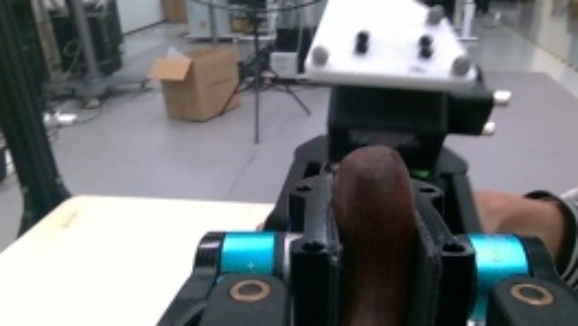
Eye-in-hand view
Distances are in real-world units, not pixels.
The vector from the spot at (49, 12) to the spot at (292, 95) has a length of 2.0 m.
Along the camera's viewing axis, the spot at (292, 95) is 3.3 m out.
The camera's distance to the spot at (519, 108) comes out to 3.0 m.
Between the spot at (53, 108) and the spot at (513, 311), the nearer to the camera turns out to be the spot at (513, 311).
